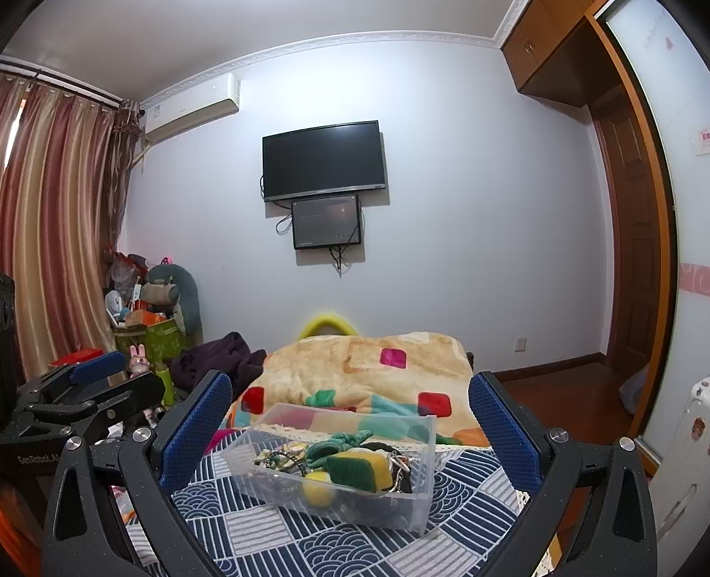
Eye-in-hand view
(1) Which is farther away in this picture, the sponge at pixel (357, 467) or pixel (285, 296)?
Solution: pixel (285, 296)
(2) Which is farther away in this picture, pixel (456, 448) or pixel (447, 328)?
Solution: pixel (447, 328)
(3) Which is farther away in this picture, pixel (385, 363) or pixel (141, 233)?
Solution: pixel (141, 233)
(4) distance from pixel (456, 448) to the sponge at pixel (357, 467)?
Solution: 0.23 m
